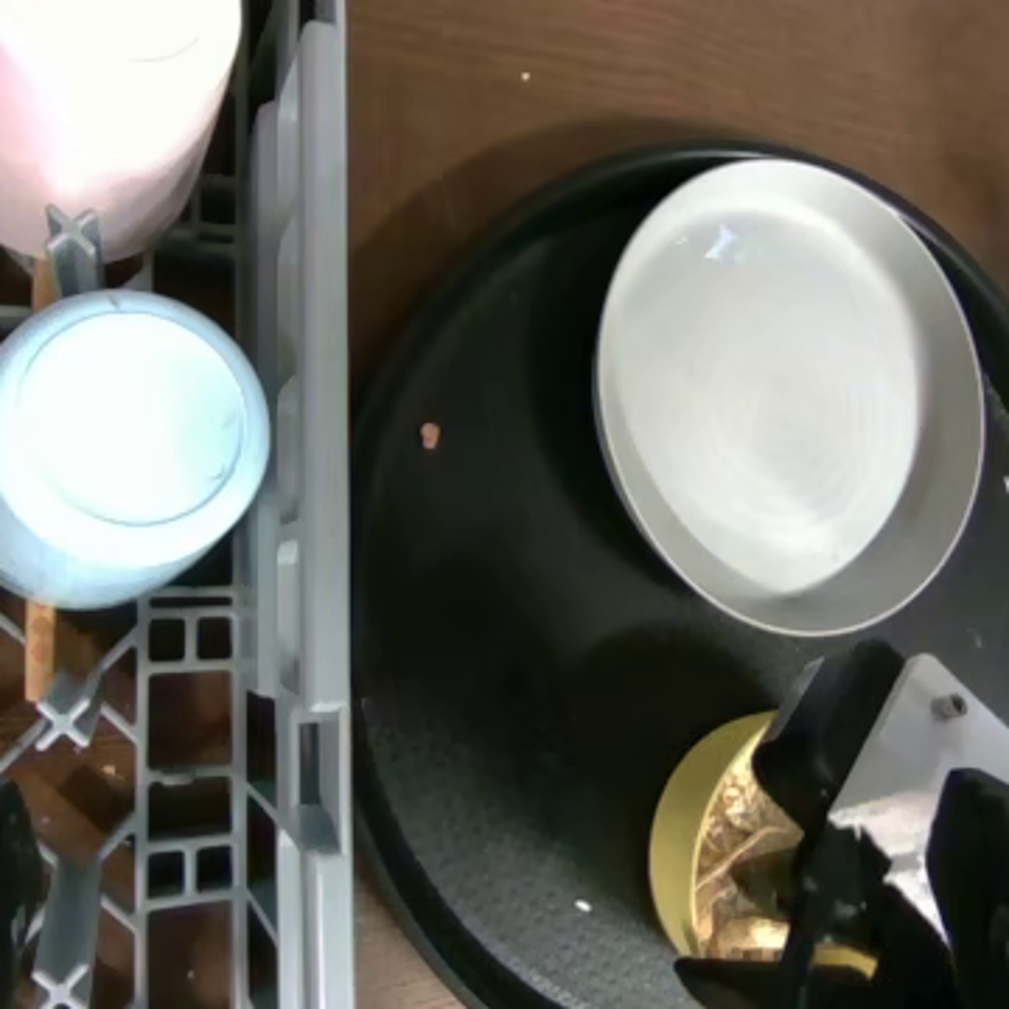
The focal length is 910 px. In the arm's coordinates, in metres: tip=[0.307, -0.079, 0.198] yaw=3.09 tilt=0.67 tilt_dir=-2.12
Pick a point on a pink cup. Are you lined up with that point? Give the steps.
Pink cup: at (68, 99)
Where the gripper would land if lowered straight down: (300, 716)
Gap right in the picture: about -0.055 m
Gap up in the picture: about 0.130 m
Picture right, in the arm's axes = (cos(yaw), sin(yaw)) = (cos(3.09), sin(3.09)) = (-0.999, 0.052)
Picture up, in the arm's axes = (-sin(yaw), cos(yaw)) = (-0.052, -0.999)
Move = gap right * picture right + gap up * picture up = -0.055 * (-0.999, 0.052) + 0.130 * (-0.052, -0.999) = (0.048, -0.133) m
New position = tip + move = (0.307, -0.079) + (0.048, -0.133) = (0.355, -0.212) m
Distance to move = sqrt(0.048^2 + (-0.133)^2) = 0.141 m
Lined up (within 0.02 m)? 0.141 >= 0.02, so no
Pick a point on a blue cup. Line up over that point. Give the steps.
Blue cup: at (105, 449)
Where the gripper would land if lowered straight down: (300, 716)
Gap right in the picture: about -0.043 m
Gap up in the picture: about 0.055 m
Picture right, in the arm's axes = (cos(yaw), sin(yaw)) = (cos(3.09), sin(3.09)) = (-0.999, 0.052)
Picture up, in the arm's axes = (-sin(yaw), cos(yaw)) = (-0.052, -0.999)
Move = gap right * picture right + gap up * picture up = -0.043 * (-0.999, 0.052) + 0.055 * (-0.052, -0.999) = (0.040, -0.057) m
New position = tip + move = (0.307, -0.079) + (0.040, -0.057) = (0.347, -0.136) m
Distance to move = sqrt(0.040^2 + (-0.057)^2) = 0.070 m
Lined up to begin with (within 0.02 m)? 0.070 >= 0.02, so no
